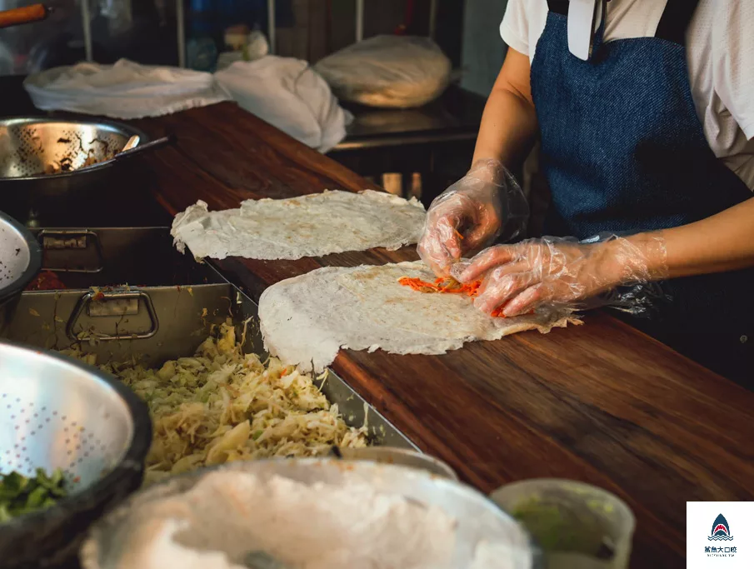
Of the white cloth near (123, 89) and the clear plastic glove near (563, 272), is the latter farther from the camera? Yes or no?
=> no
What's the range from the camera to the metal bowl rim near (300, 461)? (Unit: centimeters) No need to be exact. Don't use digits.
=> ninety-one centimetres
Give me the range from the camera to pixel (141, 82). (Unit: centimeters) No need to be exact. Don't use digits.
=> two hundred ten centimetres
How much depth separates pixel (89, 417) from pixel (487, 212)? (Unit: centimeters) No need to be exact. Don't use digits.
=> forty-five centimetres
What's the camera's distance to pixel (96, 267)? (Unit: centimeters) No need to be exact. Don't use digits.
=> one hundred forty-nine centimetres
Estimate the real-world distance between the metal bowl rim near (300, 461) and the clear plastic glove near (563, 272). (Unit: centimeters) No need to be exact. Don't use digits.
=> forty-two centimetres
